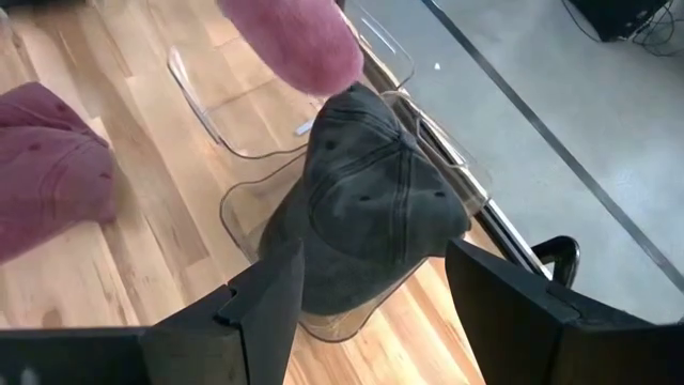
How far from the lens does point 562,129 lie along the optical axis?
1.794m

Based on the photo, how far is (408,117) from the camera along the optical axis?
512mm

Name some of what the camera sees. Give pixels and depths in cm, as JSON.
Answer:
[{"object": "dark grey cap", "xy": [376, 209], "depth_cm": 29.1}]

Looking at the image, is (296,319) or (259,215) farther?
(259,215)

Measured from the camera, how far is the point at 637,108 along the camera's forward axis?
1982mm

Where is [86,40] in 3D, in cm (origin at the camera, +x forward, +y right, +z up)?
(47.7, -36.6, 21.3)

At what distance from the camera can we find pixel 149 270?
369 millimetres

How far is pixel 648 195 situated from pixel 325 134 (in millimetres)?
2046

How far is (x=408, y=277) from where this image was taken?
1.332 feet

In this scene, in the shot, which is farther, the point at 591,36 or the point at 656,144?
the point at 591,36

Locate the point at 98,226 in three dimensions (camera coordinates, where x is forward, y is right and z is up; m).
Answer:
(0.377, -0.275, -0.036)

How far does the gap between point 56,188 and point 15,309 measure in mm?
124

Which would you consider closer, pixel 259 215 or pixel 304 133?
pixel 259 215

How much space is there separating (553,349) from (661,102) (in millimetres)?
2751

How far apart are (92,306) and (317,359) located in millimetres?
235

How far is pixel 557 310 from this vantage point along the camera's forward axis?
0.062m

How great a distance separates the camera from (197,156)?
0.435 metres

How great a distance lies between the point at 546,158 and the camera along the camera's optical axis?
1.686m
